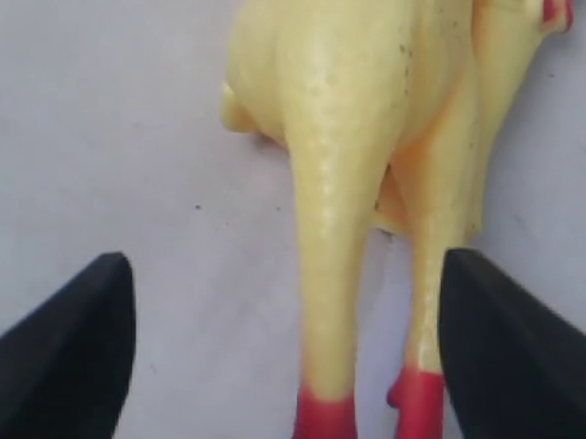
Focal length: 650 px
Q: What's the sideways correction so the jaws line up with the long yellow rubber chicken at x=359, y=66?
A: Close to 1.9 cm right.
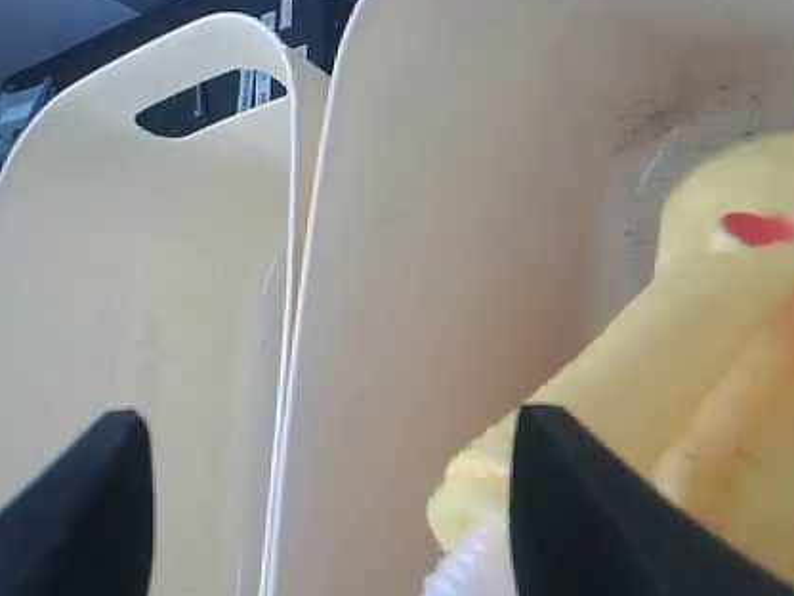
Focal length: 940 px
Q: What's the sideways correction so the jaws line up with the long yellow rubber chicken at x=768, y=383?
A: Close to 10.1 cm right.
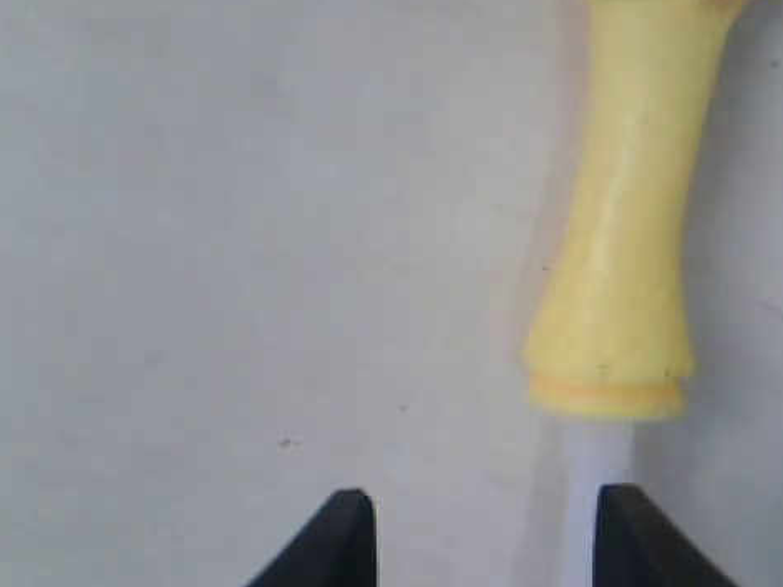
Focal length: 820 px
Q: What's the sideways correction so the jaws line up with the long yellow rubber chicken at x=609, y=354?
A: Close to 2.9 cm right.
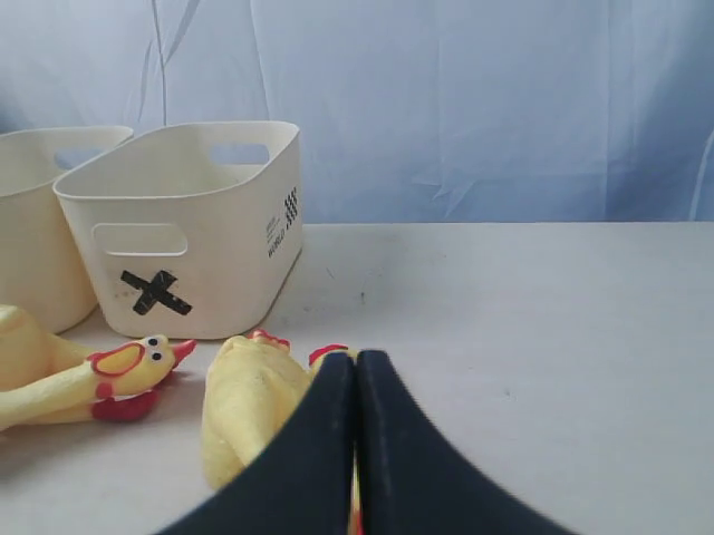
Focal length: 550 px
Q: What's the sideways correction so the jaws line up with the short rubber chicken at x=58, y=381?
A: Close to 20.5 cm left.
